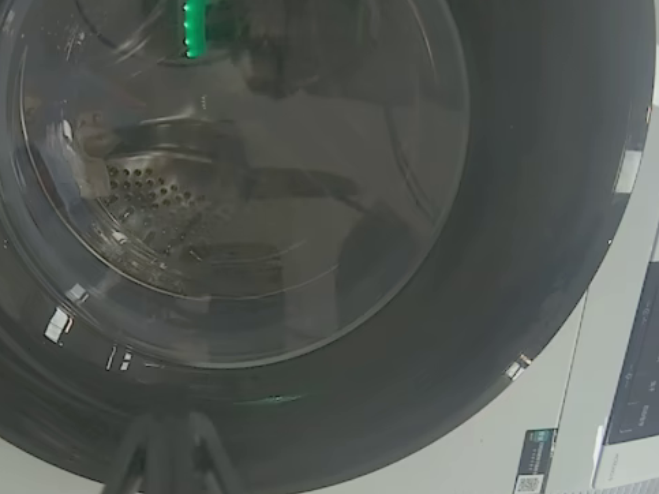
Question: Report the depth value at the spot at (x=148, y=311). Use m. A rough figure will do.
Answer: About 0.46 metres

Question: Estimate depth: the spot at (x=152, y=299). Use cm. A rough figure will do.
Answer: About 46 centimetres

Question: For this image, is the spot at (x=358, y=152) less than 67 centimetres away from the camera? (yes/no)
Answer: Yes

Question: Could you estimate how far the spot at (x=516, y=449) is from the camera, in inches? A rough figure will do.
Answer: About 21 inches

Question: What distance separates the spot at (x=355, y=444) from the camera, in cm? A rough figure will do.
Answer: About 45 centimetres

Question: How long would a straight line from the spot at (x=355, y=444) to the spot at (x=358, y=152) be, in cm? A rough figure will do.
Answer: About 19 centimetres

